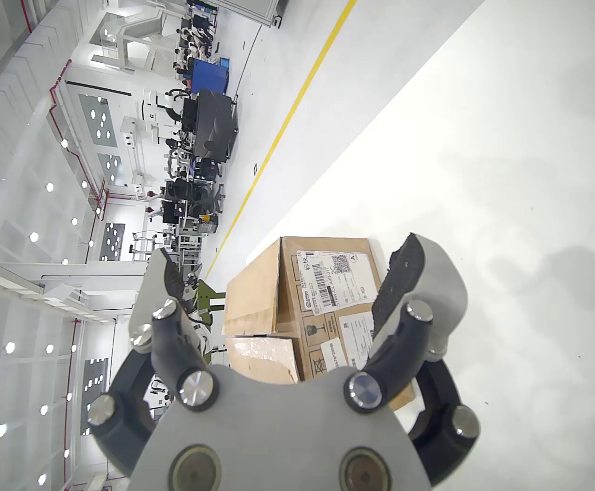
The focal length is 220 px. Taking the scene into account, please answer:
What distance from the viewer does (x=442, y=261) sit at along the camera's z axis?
8.1cm

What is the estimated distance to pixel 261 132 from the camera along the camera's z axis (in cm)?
257.7

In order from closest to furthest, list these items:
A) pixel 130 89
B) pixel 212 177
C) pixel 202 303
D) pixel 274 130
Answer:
1. pixel 202 303
2. pixel 274 130
3. pixel 212 177
4. pixel 130 89

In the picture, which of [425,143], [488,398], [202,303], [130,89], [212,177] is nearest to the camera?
[488,398]

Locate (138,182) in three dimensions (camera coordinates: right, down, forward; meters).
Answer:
(-4.165, -1.512, 6.093)

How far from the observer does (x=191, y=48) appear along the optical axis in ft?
14.321

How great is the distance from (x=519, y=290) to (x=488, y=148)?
14.8cm

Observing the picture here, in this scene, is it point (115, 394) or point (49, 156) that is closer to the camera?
point (115, 394)

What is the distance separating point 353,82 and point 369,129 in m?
1.242

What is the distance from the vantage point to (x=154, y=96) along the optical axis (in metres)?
3.604

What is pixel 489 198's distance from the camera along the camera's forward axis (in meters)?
0.216

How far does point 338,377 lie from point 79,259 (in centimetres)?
779.1

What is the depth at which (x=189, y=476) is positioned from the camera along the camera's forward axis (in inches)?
1.64

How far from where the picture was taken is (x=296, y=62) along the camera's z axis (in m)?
1.906

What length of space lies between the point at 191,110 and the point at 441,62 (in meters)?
4.111

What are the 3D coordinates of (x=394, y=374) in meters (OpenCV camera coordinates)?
(0.031, 0.039, 0.060)

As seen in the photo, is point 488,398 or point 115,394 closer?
point 115,394

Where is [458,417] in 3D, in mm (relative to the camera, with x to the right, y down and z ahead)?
(50, 52, 58)

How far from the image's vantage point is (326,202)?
0.472m

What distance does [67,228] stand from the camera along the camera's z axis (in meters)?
5.239

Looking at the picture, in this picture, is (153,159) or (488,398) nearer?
(488,398)

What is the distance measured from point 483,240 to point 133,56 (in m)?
7.724

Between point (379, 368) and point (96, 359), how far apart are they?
7912 mm
